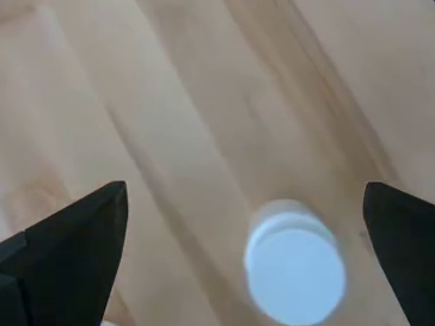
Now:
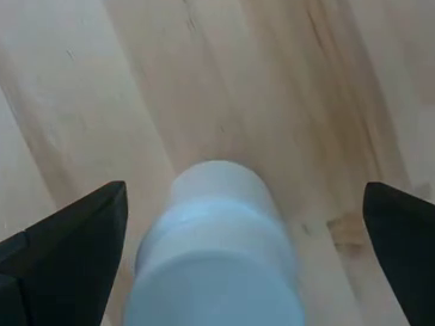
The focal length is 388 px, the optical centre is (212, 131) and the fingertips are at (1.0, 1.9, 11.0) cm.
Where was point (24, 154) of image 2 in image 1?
[153, 209]
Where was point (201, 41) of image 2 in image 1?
[259, 124]
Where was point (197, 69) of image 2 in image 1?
[259, 141]
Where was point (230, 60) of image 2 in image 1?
[278, 133]
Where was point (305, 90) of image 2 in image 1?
[329, 145]
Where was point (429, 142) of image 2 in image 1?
[420, 172]
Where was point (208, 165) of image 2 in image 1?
[274, 201]
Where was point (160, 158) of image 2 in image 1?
[241, 201]
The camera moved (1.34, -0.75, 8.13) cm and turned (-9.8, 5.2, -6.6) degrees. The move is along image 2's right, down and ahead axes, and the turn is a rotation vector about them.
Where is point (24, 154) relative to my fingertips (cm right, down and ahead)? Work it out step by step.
Same point in image 1: (153, 209)
Lens distortion: small
Without the rotation = (153, 209) rotated by (9.8, -5.2, 6.6) degrees = (113, 133)
Disparity in x = 113 − 24 = 89 px
Pixels from centre = 113 − 212 = -99 px
Depth = (focal length × move right − pixels from centre × move ahead) / disparity = (388 × 1.34 − (-99) × 8.13) / 89 = (519.92 − (-804.87)) / 89 = 1324.79 / 89 = 14.9 cm
Right of the camera = (x − centre x) × depth / focal length = (24 − 212) × 14.9 / 388 = -7.2 cm
Down from the camera = (y − centre y) × depth / focal length = (154 − 131) × 14.9 / 388 = 0.9 cm
From the fingertips = (right, down, depth) − fingertips = (-7.2, 0.9, 14.9) − (1.0, 1.9, 11.0) = (-8.2, -1.0, 3.9) cm
Would the fingertips close on that exact spot? no
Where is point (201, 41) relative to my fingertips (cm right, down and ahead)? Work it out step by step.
Same point in image 1: (259, 124)
Lens distortion: small
Without the rotation = (259, 124) rotated by (9.8, -5.2, 6.6) degrees = (228, 61)
Disparity in x = 228 − 201 = 27 px
Pixels from centre = 228 − 212 = 16 px
Depth = (focal length × move right − pixels from centre × move ahead) / disparity = (388 × 1.34 − 16 × 8.13) / 27 = (519.92 − 130.08) / 27 = 389.84 / 27 = 14.4 cm
Right of the camera = (x − centre x) × depth / focal length = (201 − 212) × 14.4 / 388 = -0.4 cm
Down from the camera = (y − centre y) × depth / focal length = (41 − 131) × 14.4 / 388 = -3.3 cm
From the fingertips = (right, down, depth) − fingertips = (-0.4, -3.3, 14.4) − (1.0, 1.9, 11.0) = (-1.4, -5.2, 3.4) cm
Would the fingertips close on that exact spot? no
